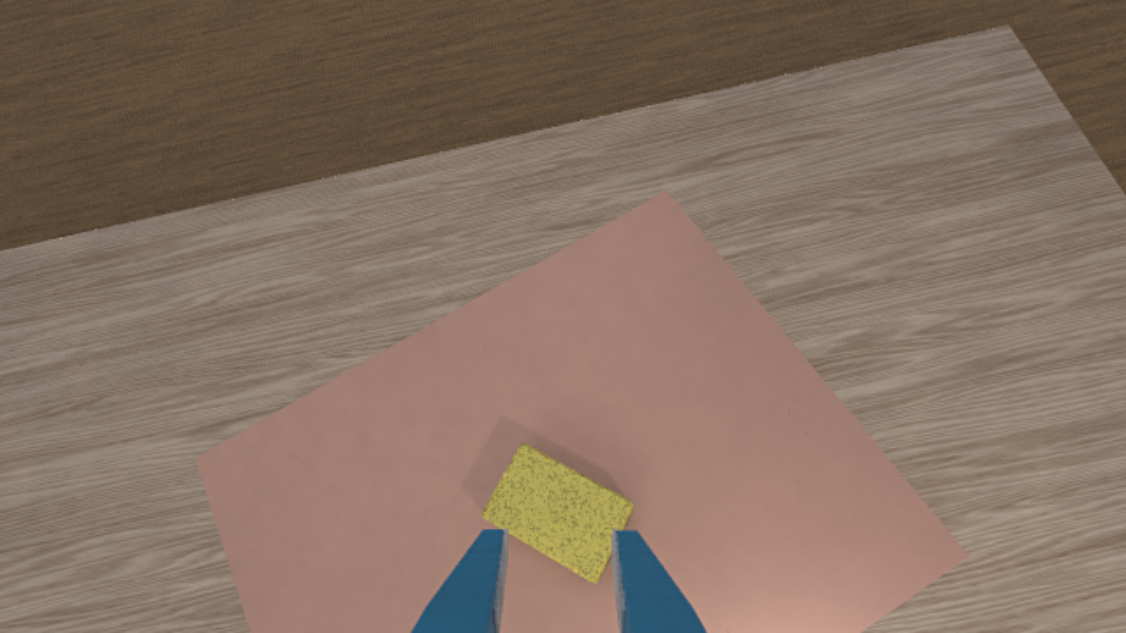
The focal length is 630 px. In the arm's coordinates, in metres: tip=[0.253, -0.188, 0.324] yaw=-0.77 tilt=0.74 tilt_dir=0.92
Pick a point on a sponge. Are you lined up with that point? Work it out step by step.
Sponge: pixel (558, 512)
Going straight down, the gripper lands at: (608, 573)
Gap right in the picture ≈ -0.033 m
Gap up in the picture ≈ 0.040 m
Picture right, in the arm's axes = (cos(yaw), sin(yaw)) = (cos(-0.77), sin(-0.77)) = (0.718, -0.696)
Picture up, in the arm's axes = (-sin(yaw), cos(yaw)) = (0.696, 0.718)
Move = gap right × picture right + gap up × picture up = -0.033 × (0.718, -0.696) + 0.040 × (0.696, 0.718) = (0.004, 0.052) m
Goal = tip + move = (0.253, -0.188) + (0.004, 0.052) = (0.257, -0.136) m
Distance to move = √(0.004² + 0.052²) = 0.052 m
Lined up (within 0.02 m)? 0.052 ≥ 0.02, so no
